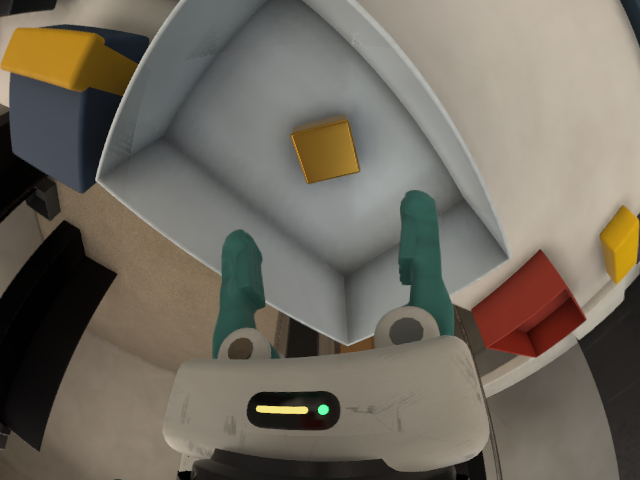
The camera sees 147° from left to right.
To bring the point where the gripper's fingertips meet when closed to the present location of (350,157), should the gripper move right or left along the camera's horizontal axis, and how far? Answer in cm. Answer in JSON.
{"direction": "right", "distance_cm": 2.4}

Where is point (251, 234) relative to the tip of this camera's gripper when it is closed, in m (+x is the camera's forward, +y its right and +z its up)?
(0.126, -0.073, -0.001)

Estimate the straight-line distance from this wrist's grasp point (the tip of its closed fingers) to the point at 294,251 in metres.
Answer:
0.173

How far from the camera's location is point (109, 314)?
1.969m

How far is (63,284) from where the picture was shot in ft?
3.680

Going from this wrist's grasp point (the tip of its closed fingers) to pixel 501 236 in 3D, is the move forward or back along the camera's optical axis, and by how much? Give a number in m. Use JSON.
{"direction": "forward", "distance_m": 0.043}

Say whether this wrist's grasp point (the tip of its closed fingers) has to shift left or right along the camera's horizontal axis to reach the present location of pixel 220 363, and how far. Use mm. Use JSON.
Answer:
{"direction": "left", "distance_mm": 27}

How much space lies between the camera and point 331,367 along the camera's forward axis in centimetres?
4.5

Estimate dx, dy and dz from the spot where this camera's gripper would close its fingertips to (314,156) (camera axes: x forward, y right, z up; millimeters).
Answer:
(88, -8, 67)

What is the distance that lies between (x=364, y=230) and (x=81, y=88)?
1.011ft

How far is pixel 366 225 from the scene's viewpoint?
0.954ft

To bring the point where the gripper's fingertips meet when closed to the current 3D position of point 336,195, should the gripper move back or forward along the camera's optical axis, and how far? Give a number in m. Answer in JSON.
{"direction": "forward", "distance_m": 0.144}

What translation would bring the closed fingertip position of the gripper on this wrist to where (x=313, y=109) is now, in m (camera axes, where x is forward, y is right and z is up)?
(0.086, -0.009, 0.113)

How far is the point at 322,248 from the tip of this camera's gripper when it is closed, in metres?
0.192

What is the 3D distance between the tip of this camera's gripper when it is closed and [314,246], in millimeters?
191

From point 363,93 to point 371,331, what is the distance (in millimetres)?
239

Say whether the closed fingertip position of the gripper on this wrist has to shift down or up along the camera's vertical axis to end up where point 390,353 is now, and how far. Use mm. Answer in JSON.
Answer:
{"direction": "down", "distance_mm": 29}

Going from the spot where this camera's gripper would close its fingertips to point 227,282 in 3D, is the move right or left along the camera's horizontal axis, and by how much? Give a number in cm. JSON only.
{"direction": "left", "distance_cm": 4.2}

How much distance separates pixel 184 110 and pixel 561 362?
9.450 feet

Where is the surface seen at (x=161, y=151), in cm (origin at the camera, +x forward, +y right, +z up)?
(20.5, -15.9, 8.9)
